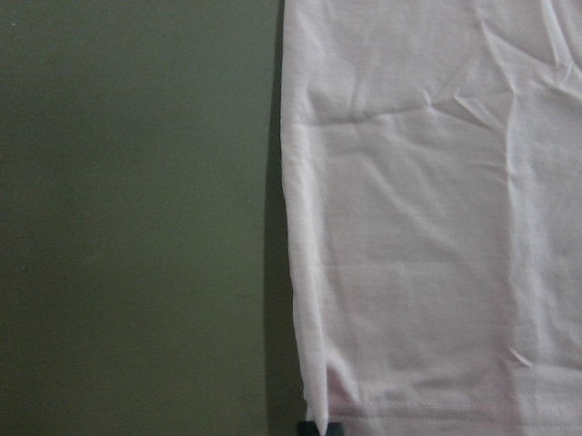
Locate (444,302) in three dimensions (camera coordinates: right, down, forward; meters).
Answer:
(0.064, 0.035, 0.177)

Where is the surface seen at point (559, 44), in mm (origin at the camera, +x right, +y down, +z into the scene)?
(124, -82, 195)

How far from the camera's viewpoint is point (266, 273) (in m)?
0.174

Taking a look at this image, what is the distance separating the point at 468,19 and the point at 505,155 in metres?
0.065

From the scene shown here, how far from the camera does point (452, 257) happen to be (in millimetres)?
180

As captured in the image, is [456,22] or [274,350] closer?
[274,350]

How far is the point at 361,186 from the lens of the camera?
18.1cm

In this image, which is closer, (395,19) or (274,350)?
(274,350)

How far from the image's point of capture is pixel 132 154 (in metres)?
0.176

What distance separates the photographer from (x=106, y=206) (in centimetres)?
17.2

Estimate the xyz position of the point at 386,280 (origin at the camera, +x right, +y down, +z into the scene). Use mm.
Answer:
(40, 25, 177)

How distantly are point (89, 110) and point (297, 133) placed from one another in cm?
8.8

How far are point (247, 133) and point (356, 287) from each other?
79 mm

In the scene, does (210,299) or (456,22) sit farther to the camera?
(456,22)

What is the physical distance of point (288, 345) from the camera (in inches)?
6.73

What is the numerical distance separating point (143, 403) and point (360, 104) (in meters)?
0.152

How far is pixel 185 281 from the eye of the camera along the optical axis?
0.561 feet

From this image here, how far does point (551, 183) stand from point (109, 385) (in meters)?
0.204

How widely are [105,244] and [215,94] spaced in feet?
0.255

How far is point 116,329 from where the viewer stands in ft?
0.548

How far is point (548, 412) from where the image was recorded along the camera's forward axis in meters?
0.175
